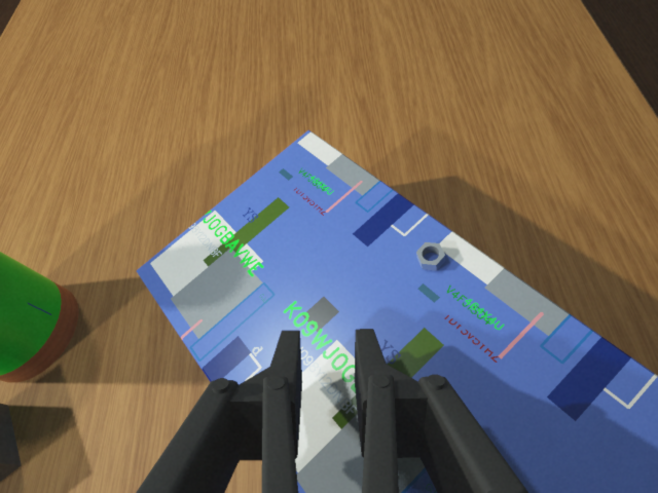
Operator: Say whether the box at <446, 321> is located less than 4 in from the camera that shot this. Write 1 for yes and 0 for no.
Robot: 0
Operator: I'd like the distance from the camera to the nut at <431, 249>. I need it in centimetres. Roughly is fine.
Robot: about 17 cm
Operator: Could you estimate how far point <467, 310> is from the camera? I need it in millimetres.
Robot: about 160 mm
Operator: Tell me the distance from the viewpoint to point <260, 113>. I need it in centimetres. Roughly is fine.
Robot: about 34 cm
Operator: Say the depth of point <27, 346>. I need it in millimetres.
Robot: about 248 mm
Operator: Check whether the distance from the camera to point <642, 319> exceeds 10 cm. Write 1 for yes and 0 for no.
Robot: 1
